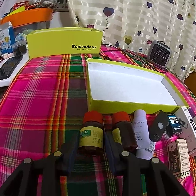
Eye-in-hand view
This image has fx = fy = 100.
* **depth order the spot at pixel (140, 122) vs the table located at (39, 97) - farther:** table located at (39, 97)
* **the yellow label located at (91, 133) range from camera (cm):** 11
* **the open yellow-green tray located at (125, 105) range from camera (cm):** 16
